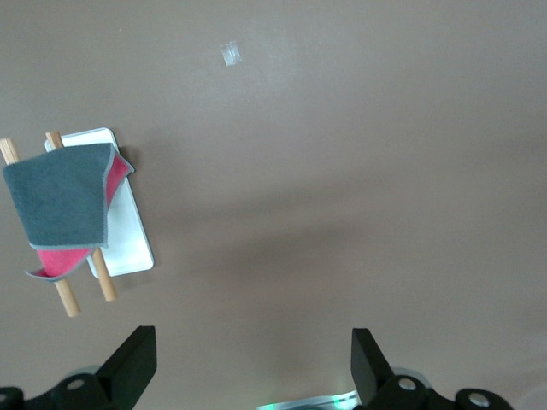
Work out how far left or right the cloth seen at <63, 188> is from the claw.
Left by 10.3 inches.
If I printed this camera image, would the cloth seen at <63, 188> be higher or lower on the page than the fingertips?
Higher.
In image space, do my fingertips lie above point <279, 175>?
No.
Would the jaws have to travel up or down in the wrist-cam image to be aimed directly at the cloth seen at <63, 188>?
Up.
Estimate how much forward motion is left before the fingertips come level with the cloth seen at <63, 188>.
10.2 inches.
